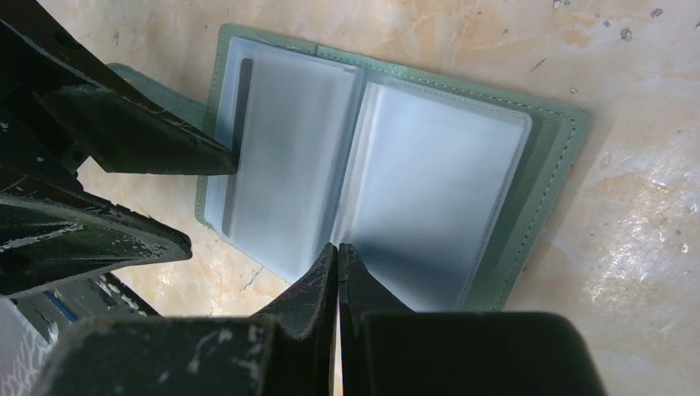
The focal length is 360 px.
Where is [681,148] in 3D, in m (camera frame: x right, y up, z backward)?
(0.091, 0.014, -0.097)

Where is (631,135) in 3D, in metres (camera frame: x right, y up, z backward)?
(0.081, 0.019, -0.102)

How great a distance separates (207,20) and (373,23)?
94mm

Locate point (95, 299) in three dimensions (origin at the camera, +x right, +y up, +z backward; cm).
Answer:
(-20.4, -8.0, -28.2)

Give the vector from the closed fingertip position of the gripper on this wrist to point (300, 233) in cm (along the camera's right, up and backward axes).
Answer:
(-1.9, 0.5, -1.4)

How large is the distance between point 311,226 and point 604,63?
119 millimetres

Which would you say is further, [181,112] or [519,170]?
[181,112]

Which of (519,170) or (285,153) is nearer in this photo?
(519,170)

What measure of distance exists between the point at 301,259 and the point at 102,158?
0.355 ft

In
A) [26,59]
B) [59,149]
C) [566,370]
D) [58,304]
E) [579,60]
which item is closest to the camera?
[566,370]

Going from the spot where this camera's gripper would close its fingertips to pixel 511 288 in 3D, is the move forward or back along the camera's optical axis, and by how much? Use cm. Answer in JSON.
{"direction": "back", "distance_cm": 2.5}

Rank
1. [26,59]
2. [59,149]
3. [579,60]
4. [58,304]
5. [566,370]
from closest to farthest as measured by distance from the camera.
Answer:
[566,370]
[579,60]
[26,59]
[59,149]
[58,304]

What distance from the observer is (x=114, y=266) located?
0.137 metres

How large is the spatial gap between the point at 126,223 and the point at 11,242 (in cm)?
4.1

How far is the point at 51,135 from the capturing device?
16.7 cm

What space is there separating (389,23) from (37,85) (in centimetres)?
14.4

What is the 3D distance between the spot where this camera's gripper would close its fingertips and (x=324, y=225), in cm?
1.4

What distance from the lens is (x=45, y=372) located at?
0.101ft

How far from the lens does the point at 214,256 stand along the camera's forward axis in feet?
0.667

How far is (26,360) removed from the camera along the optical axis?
366mm

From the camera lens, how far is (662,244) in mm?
102

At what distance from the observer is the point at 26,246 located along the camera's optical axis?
0.134m

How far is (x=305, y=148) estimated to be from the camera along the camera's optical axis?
153mm

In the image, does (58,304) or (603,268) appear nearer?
(603,268)

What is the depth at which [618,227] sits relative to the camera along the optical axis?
107 mm

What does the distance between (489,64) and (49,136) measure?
0.640 feet

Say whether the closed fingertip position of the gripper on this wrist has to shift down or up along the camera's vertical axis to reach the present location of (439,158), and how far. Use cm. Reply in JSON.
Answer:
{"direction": "up", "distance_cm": 3.5}
